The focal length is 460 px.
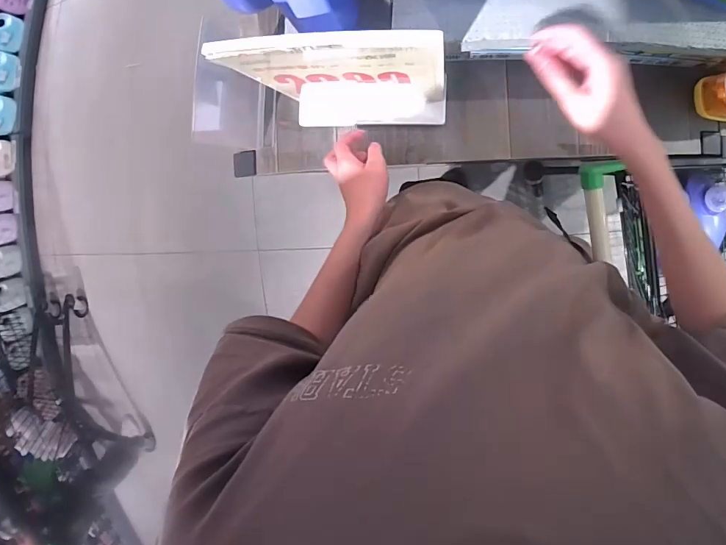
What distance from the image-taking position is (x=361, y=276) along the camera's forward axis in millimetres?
523

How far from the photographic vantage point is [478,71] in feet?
1.939

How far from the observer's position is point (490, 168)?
4.533 ft

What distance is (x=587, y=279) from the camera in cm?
37.5

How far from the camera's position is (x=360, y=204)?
0.528 meters

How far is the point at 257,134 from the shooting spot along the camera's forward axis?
664mm

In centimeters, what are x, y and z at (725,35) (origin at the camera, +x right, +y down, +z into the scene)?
(40.6, -27.4, 34.6)

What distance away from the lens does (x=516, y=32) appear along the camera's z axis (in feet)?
1.320

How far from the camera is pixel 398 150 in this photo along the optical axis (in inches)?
25.30

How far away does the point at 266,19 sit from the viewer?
0.633 meters
